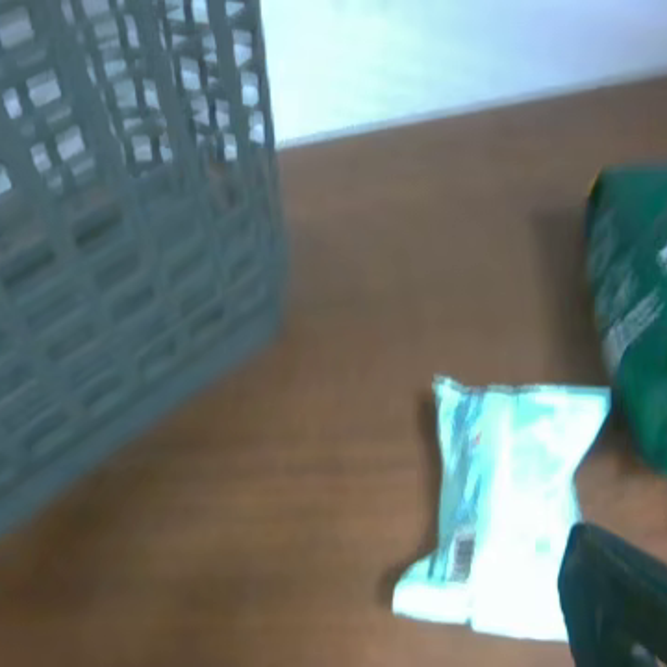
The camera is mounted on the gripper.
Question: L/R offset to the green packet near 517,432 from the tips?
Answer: 11.5 cm to the right

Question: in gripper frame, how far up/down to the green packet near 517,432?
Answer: 8.4 cm down

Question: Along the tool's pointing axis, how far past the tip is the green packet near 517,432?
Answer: 15.9 cm

